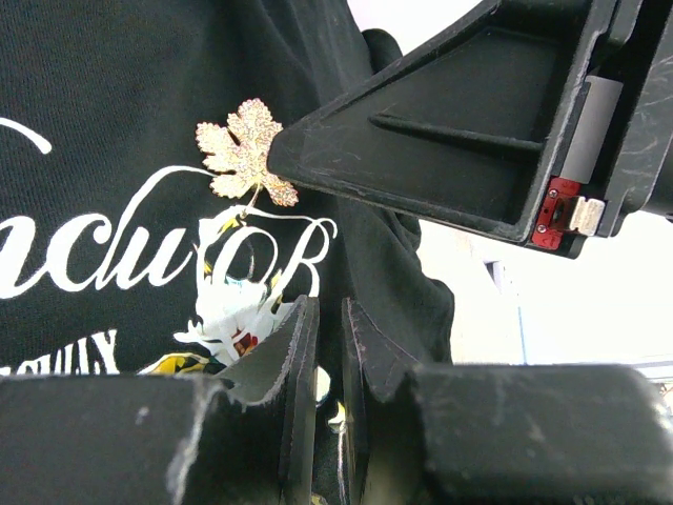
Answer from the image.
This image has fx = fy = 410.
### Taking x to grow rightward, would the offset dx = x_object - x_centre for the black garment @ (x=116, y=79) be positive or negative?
Negative.

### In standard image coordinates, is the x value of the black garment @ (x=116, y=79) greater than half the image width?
No.

